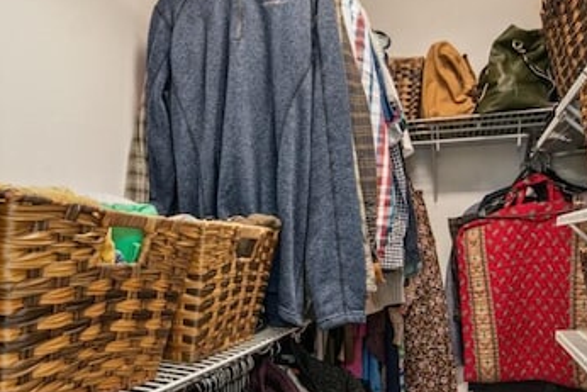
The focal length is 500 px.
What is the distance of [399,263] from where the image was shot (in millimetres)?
1329

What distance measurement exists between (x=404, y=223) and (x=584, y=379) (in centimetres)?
92

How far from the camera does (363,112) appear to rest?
3.80 ft

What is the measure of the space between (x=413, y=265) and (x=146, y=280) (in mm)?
1106

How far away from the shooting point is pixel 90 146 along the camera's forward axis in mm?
1149

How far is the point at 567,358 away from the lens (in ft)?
5.73

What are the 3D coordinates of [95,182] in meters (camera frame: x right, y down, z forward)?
(-0.44, -0.03, 1.16)

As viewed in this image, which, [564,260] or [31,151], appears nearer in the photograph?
[31,151]

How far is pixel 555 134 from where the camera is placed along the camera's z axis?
1.69m

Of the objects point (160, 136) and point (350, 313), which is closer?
point (350, 313)

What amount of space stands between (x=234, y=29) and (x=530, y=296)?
4.66ft

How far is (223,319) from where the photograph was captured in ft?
2.91

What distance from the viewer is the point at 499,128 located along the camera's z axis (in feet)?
6.35

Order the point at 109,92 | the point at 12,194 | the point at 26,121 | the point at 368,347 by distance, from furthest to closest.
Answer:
the point at 368,347, the point at 109,92, the point at 26,121, the point at 12,194

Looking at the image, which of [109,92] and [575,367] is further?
[575,367]

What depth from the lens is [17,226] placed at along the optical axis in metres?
0.48

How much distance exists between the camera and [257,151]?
3.77 ft

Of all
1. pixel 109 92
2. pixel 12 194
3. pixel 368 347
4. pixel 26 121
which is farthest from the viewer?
pixel 368 347

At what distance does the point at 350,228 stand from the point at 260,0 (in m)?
0.58

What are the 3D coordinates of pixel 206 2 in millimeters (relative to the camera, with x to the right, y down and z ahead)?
(-205, -458, 1259)

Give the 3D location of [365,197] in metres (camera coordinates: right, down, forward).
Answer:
(0.17, 0.01, 1.15)

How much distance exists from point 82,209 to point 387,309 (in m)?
1.35

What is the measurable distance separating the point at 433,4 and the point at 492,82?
2.01 ft
